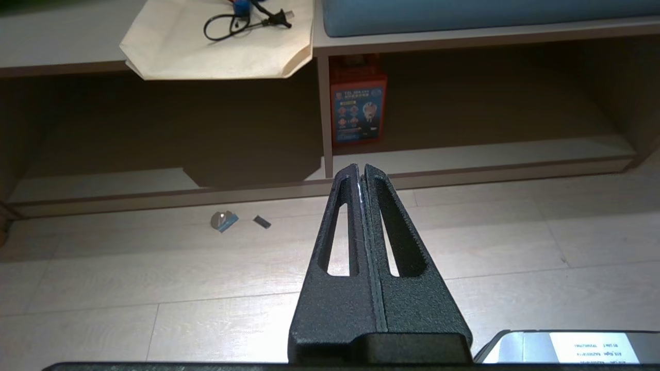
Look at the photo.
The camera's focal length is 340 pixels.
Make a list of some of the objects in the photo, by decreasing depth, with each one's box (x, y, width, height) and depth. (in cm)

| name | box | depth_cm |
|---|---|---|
| red box | [330, 55, 57, 91] | 74.6 |
| black power cord | [203, 0, 89, 42] | 57.5 |

